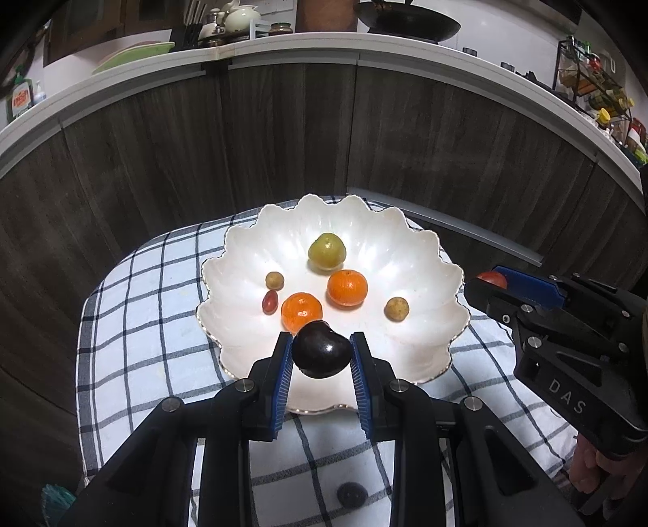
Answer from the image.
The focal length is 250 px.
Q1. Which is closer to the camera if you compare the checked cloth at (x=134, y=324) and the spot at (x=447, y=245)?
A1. That would be the checked cloth at (x=134, y=324).

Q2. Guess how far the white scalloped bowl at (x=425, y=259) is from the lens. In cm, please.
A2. Maybe 29.5 cm.

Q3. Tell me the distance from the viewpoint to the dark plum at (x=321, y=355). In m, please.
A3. Roughly 0.106 m from the viewpoint.

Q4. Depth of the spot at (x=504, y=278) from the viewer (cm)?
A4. I'd estimate 13.1 cm.

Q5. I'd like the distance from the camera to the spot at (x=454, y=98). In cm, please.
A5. Somewhere near 34.9 cm.

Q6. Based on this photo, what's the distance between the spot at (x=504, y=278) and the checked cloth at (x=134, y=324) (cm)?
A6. roughly 39.4 cm

